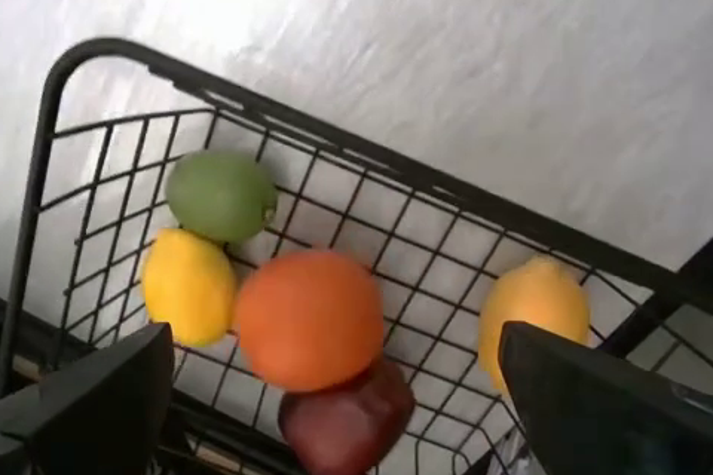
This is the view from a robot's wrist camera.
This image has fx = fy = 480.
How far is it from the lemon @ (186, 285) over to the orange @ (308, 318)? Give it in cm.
6 cm
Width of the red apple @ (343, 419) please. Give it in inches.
3 in
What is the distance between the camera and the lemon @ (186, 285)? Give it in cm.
23 cm
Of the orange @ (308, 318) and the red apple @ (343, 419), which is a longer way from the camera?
The red apple
